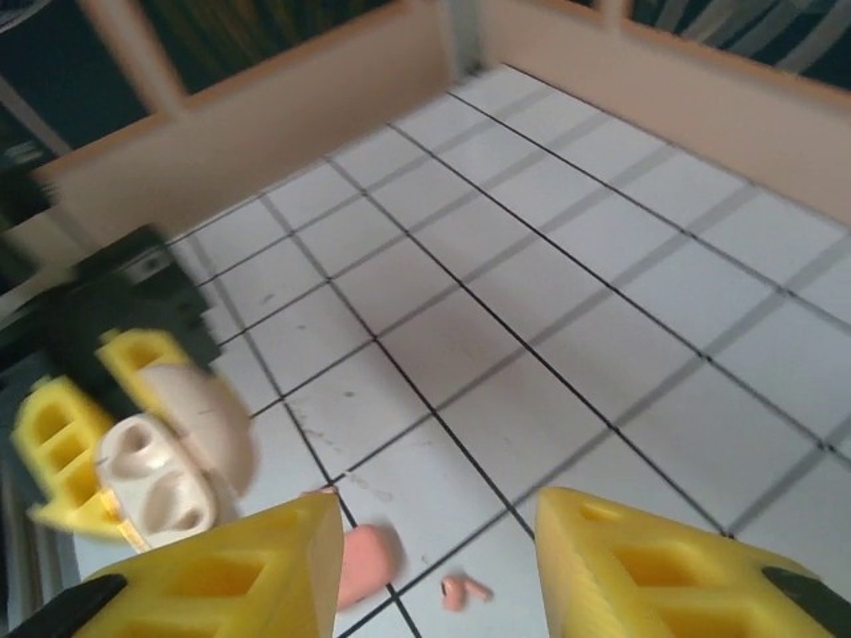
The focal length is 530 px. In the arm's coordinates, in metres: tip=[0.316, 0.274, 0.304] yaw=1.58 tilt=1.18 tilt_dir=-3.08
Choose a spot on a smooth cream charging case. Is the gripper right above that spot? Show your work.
Smooth cream charging case: pixel (164, 497)
Spot straight below the gripper: below the picture
Offset right in the picture ~ -0.083 m
Offset up in the picture ~ 0.025 m
Picture right, in the arm's axes = (cos(yaw), sin(yaw)) = (cos(1.58), sin(1.58)) = (-0.009, 1.000)
Picture up, in the arm's axes = (-sin(yaw), cos(yaw)) = (-1.000, -0.009)
Move = offset right * picture right + offset up * picture up = -0.083 * (-0.009, 1.000) + 0.025 * (-1.000, -0.009) = (-0.024, -0.083) m
New position = tip + move = (0.316, 0.274) + (-0.024, -0.083) = (0.292, 0.191) m
Distance to move = sqrt((-0.024)**2 + (-0.083)**2) = 0.086 m
Lined up (within 0.02 m)? 0.086 >= 0.02, so no
